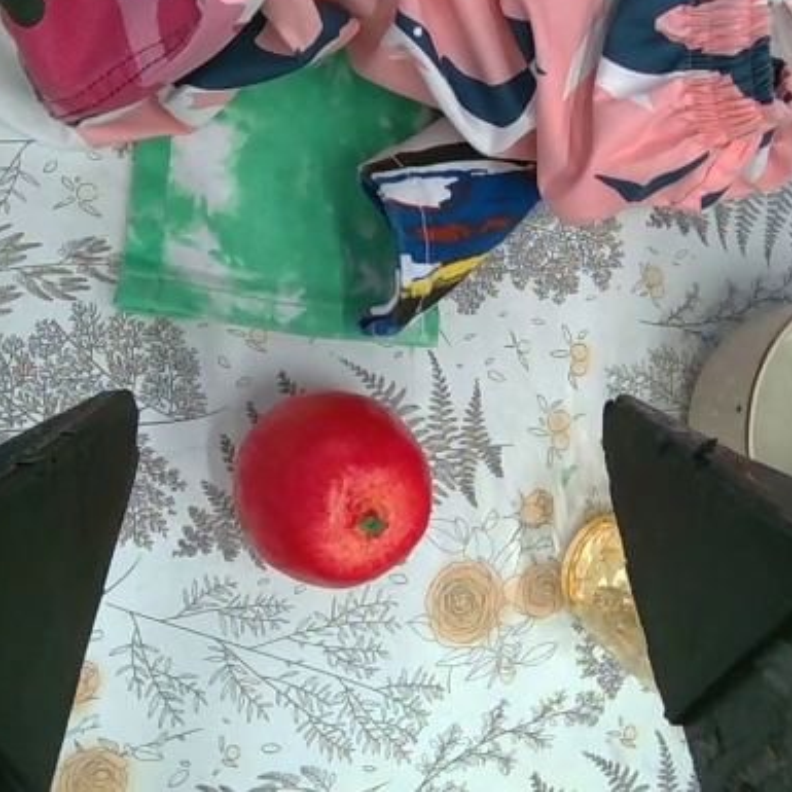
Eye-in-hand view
1. I'm wondering whether the red apple at column 332, row 488 is less wide than 10 centimeters.
Yes.
